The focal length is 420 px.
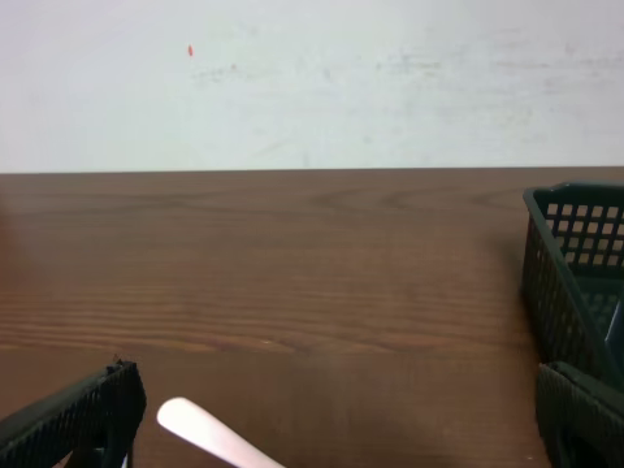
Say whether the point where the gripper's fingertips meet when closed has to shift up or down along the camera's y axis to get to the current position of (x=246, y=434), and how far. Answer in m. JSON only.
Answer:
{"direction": "down", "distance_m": 0.093}

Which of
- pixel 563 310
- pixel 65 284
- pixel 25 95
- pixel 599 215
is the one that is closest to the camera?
pixel 563 310

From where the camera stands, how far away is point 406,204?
51.4 cm

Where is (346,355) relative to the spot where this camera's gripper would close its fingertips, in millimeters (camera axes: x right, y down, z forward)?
(22, 58, 222)

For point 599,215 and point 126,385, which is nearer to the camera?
point 126,385

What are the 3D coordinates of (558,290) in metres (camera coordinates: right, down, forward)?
(0.158, 0.036, 0.262)

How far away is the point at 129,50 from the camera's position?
0.561 m

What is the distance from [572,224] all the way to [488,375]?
153 millimetres

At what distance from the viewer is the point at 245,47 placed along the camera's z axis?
0.547 m

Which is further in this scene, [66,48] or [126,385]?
[66,48]

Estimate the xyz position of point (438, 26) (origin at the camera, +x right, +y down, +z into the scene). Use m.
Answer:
(0.156, -0.256, 0.511)

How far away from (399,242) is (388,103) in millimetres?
221

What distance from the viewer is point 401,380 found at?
0.969 ft

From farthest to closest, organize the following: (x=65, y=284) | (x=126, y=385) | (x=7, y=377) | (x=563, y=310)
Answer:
(x=65, y=284) > (x=7, y=377) > (x=563, y=310) > (x=126, y=385)

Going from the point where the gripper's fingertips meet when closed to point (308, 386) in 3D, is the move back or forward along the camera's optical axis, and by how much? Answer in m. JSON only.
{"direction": "forward", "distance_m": 0.201}

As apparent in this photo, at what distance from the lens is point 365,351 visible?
320 millimetres

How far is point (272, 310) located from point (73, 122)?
45.8 centimetres

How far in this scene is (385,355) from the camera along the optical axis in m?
0.315

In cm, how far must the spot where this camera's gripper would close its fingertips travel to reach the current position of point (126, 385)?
4.6

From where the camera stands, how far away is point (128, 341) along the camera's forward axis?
1.129ft

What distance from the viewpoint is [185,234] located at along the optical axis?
0.484m

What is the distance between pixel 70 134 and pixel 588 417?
2.322 ft

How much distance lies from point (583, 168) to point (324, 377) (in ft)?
1.663

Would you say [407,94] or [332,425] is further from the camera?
[407,94]

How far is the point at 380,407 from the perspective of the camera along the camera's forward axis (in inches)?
10.95

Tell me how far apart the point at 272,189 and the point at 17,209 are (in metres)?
0.328

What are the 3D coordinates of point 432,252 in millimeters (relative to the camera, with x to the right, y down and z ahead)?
(123, 19, 426)
